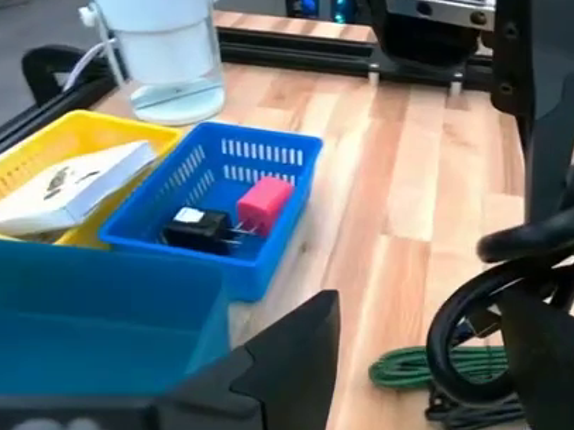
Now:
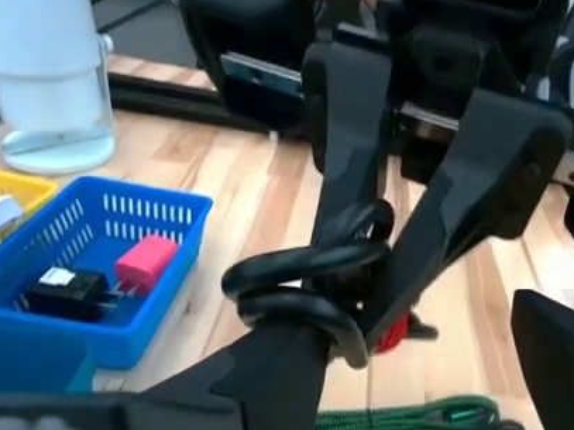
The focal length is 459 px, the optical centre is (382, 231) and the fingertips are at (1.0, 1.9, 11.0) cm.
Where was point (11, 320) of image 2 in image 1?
[158, 252]
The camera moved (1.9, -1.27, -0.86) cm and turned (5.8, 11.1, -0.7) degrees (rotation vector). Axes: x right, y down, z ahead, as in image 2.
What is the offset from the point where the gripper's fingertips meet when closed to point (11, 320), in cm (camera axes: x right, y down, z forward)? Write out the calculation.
Match in image 1: (158, 252)
Lens distortion: small, but the parallax is too slight for a reliable depth
Depth by eye ≈ 25.7 cm
Right of the camera ≈ -21.1 cm
Down from the camera ≈ 5.1 cm
From the fingertips = (right, down, depth) - fingertips = (-21.1, 5.1, 25.7) - (1.0, 1.9, 11.0) = (-22.1, 3.2, 14.7) cm
Between the fingers? no
